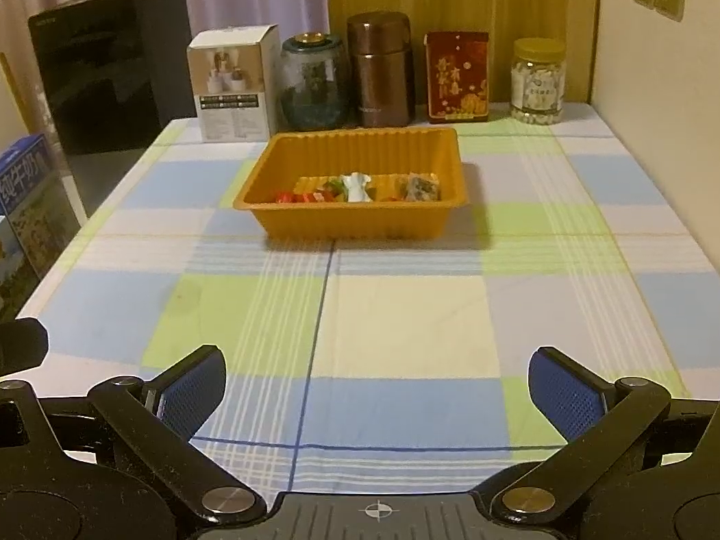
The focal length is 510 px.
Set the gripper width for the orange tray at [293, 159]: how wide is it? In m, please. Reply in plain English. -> The real-world width of the orange tray at [293, 159] is close to 0.273 meters.
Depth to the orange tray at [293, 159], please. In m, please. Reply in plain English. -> The orange tray at [293, 159] sits 0.757 meters from the camera.
